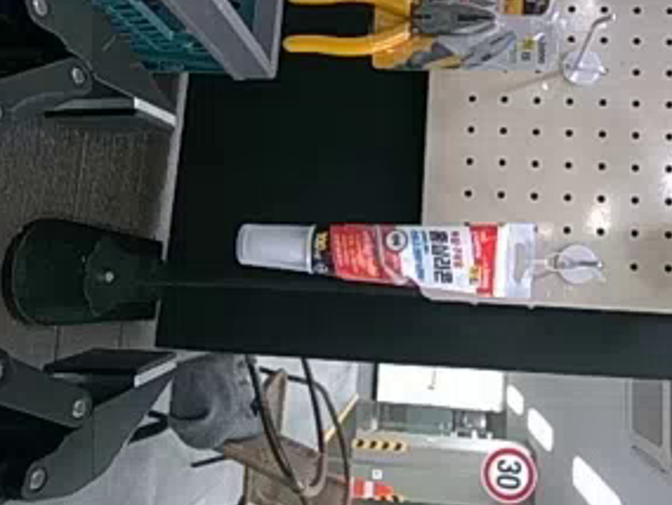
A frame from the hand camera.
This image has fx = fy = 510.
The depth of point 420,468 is 469 cm.
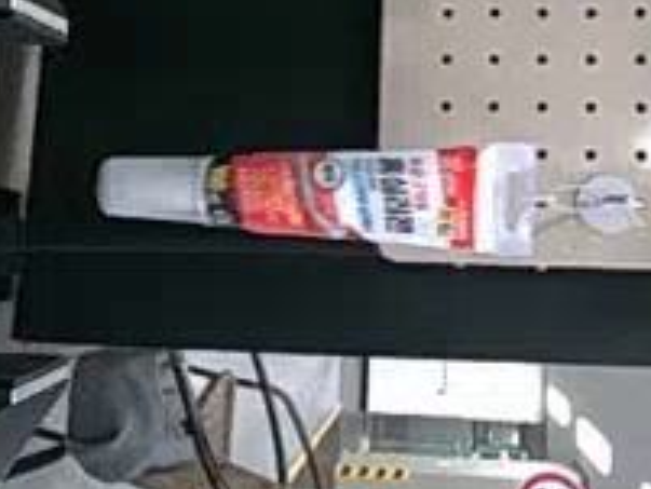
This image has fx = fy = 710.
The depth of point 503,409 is 484 cm.
